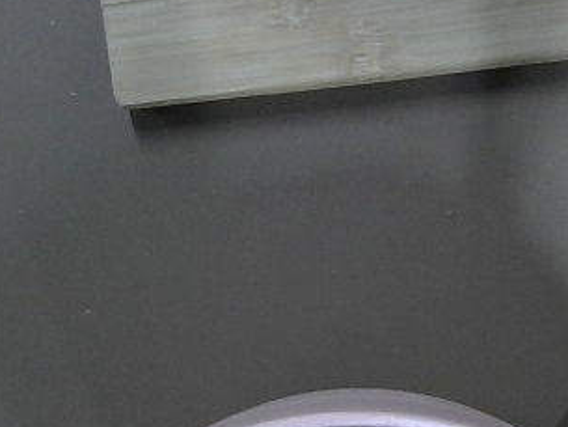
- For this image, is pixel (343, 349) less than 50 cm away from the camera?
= yep
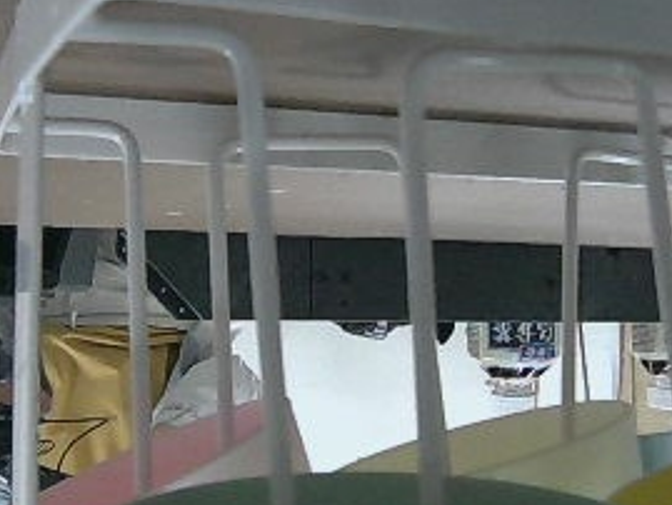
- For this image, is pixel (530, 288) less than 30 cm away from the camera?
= nope
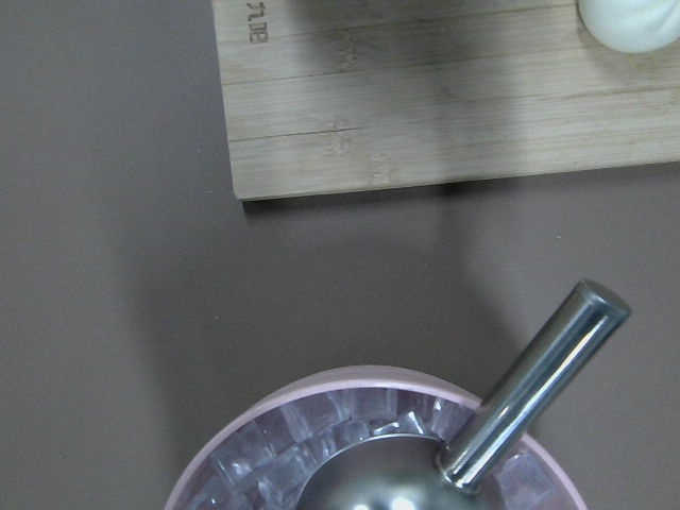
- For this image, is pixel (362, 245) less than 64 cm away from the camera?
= yep
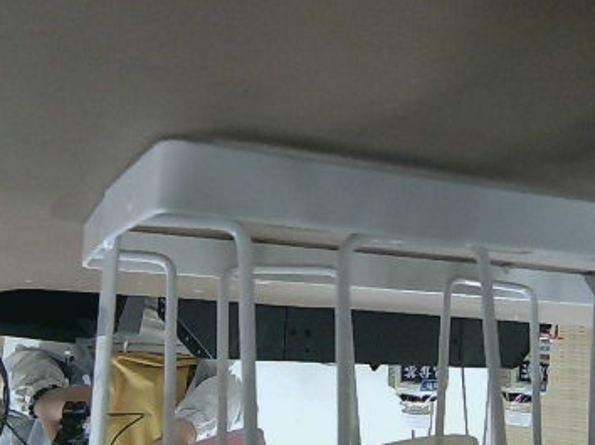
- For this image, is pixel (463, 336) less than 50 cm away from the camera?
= nope
